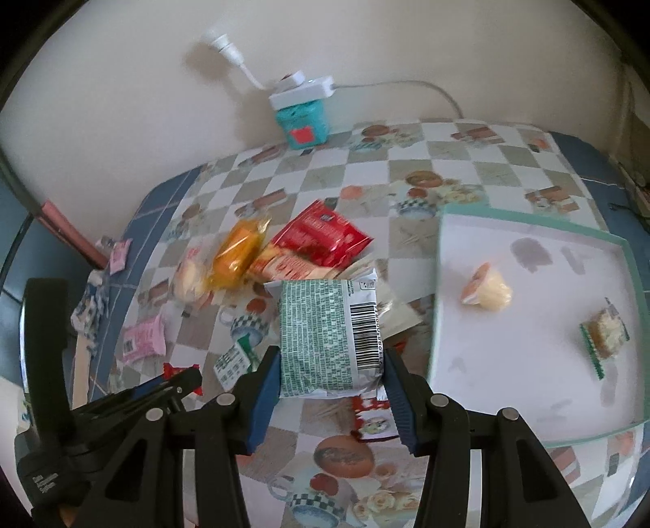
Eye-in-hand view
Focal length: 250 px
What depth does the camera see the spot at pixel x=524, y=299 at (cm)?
around 19.1 centimeters
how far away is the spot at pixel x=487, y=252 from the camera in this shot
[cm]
around 22.5 centimeters
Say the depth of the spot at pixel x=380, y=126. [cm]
around 39.9 centimeters
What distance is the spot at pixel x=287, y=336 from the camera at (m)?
around 0.115 meters
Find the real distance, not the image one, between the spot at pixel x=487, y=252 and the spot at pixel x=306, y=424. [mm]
around 248 millimeters
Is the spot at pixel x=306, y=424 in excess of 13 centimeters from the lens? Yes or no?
yes
